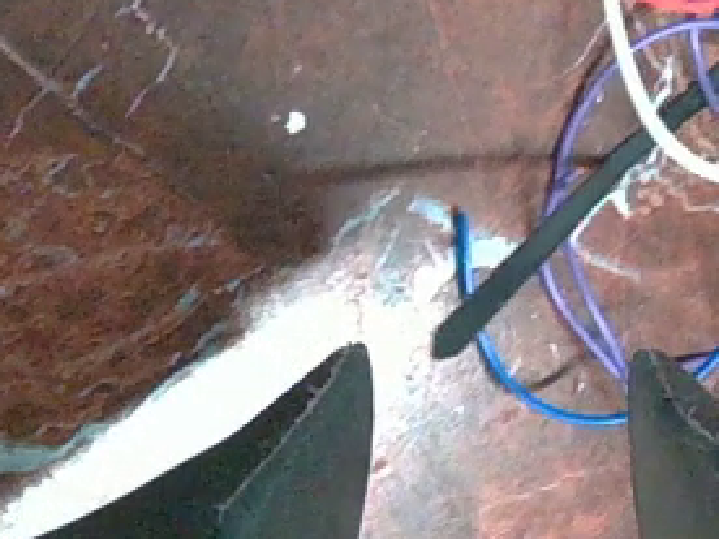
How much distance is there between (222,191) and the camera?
0.156m

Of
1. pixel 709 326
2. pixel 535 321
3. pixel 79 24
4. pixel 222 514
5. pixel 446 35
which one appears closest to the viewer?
pixel 222 514

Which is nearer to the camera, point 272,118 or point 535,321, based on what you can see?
point 272,118

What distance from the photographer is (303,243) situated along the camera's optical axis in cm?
16.5

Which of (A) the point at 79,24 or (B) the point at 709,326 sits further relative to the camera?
(B) the point at 709,326

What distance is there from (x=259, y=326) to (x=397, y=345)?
0.088 ft

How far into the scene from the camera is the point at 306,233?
16.5cm

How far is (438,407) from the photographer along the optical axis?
18.6cm

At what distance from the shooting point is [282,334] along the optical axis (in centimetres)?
16.7

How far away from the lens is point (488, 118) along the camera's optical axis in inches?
7.02

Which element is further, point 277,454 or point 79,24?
point 79,24

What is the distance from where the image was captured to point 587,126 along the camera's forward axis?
0.190 m

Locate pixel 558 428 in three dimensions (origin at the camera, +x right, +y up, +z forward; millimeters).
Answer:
(41, -32, 204)

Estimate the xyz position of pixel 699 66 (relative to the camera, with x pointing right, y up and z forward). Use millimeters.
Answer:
(70, 42, 202)

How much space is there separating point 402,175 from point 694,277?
3.19 inches

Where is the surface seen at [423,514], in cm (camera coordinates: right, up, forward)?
(1.2, -4.5, 19.0)

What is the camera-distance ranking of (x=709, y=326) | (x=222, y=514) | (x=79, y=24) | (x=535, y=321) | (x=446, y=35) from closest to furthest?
1. (x=222, y=514)
2. (x=79, y=24)
3. (x=446, y=35)
4. (x=535, y=321)
5. (x=709, y=326)

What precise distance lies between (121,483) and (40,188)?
0.046 metres

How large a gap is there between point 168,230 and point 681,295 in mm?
115

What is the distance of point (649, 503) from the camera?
12.1 centimetres

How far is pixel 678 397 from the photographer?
0.116 m

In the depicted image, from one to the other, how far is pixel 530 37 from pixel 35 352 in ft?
0.316

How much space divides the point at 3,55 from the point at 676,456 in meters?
0.097
